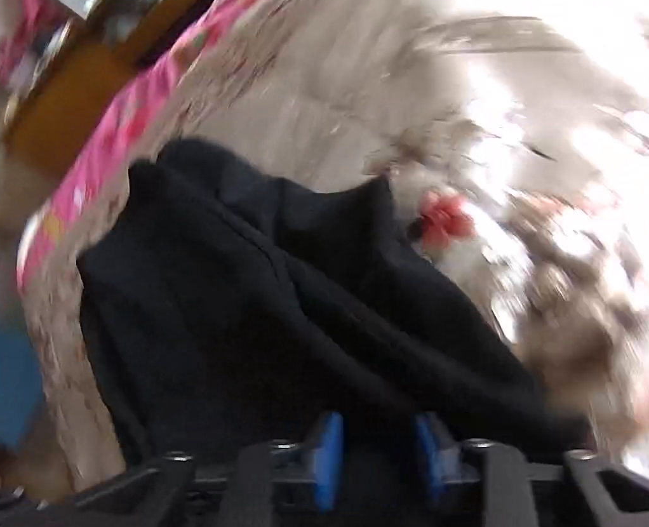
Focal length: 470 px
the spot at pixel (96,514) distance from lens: 61 millimetres.
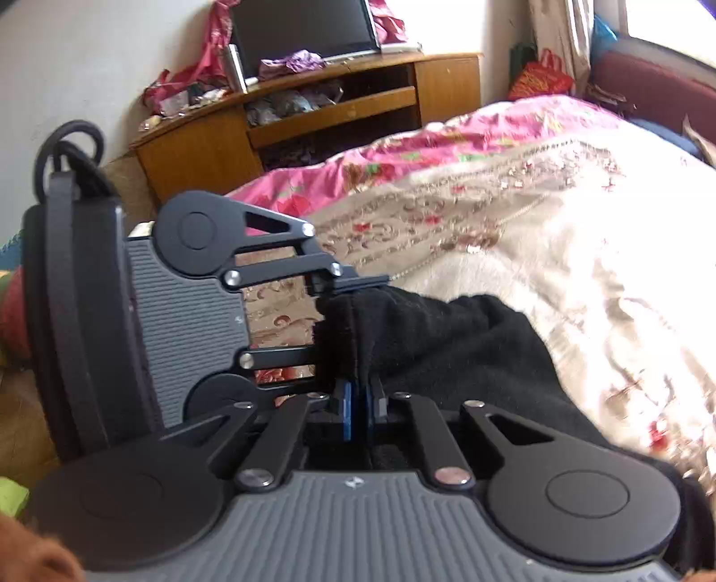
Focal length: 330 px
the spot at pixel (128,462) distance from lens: 52 millimetres.
